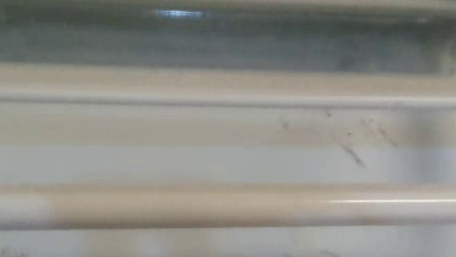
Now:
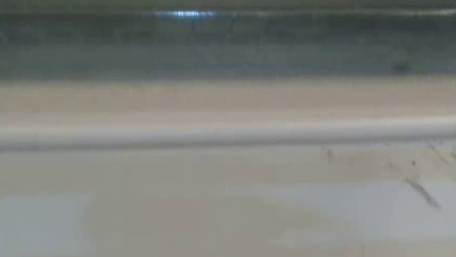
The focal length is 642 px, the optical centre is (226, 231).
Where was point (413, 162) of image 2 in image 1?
[349, 134]
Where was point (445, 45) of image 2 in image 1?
[383, 46]
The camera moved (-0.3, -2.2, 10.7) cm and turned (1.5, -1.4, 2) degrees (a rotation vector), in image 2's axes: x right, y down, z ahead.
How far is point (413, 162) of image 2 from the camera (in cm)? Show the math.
Match in image 1: (349, 134)
Lens distortion: small
With the camera's turn undone = (349, 134) rotated by (-1.5, 1.4, -2) degrees = (362, 146)
Parallax in x = 362 − 413 = -51 px
Pixels from centre = 362 − 226 = 136 px
Depth = (focal length × move right − pixels from centre × move ahead) ÷ parallax = (642 × (-0.3) − 136 × 10.7) ÷ (-51) = (-192.6 − 1455.2) ÷ (-51) = -1647.8 ÷ (-51) = 32.3 cm
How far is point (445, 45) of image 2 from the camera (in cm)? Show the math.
Match in image 1: (383, 46)
Lens distortion: small
With the camera's turn undone = (383, 46) rotated by (-1.5, 1.4, -2) degrees = (392, 57)
Parallax in x = 392 − 445 = -53 px
Pixels from centre = 392 − 226 = 166 px
Depth = (focal length × move right − pixels from centre × move ahead) ÷ parallax = (642 × (-0.3) − 166 × 10.7) ÷ (-53) = (-192.6 − 1776.2) ÷ (-53) = -1968.8 ÷ (-53) = 37.1 cm
